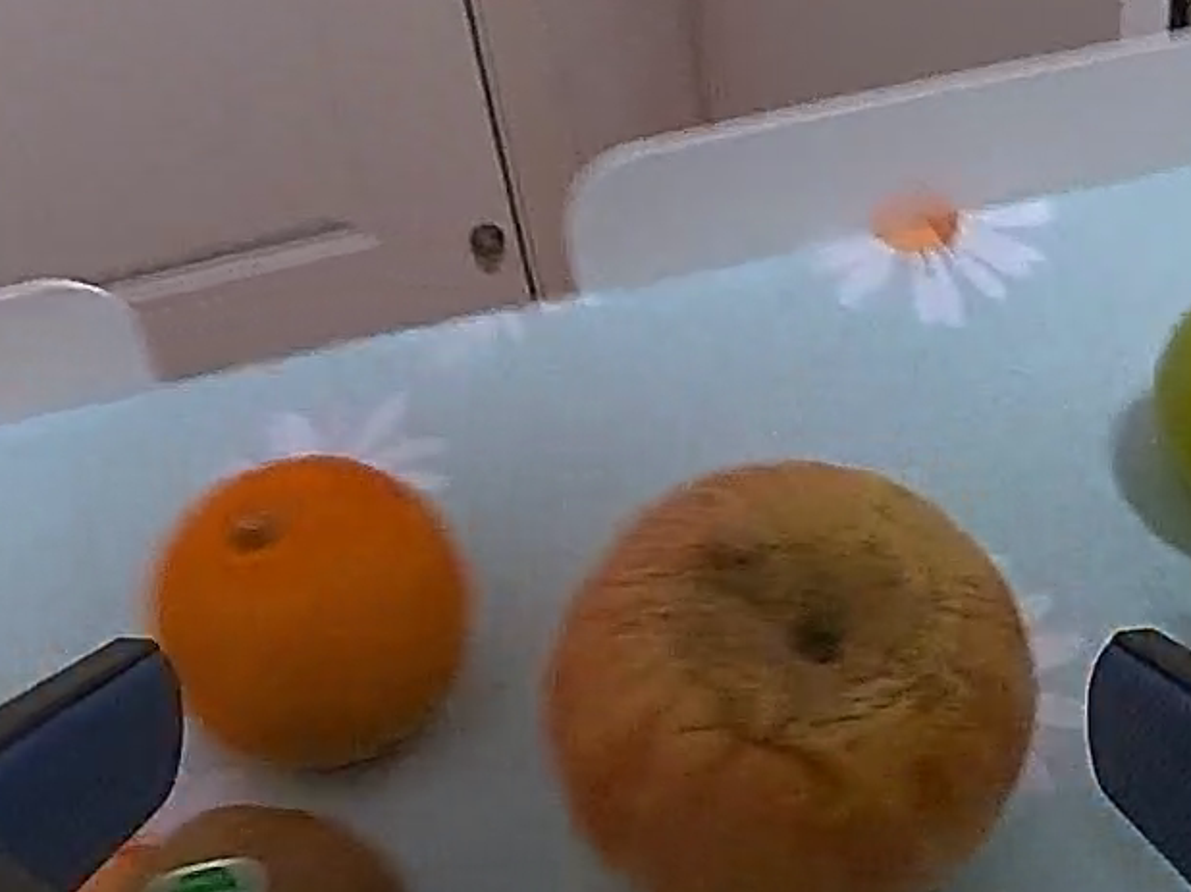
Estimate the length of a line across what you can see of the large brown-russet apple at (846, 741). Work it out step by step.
Actual size ≈ 6.7 cm
Endpoints: (604, 560), (980, 842)
Apparent size = √((980 − 604)² + (842 − 560)²) = 470 px
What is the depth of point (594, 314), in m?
0.340
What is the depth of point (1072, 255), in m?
0.336
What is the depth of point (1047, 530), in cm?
27.5
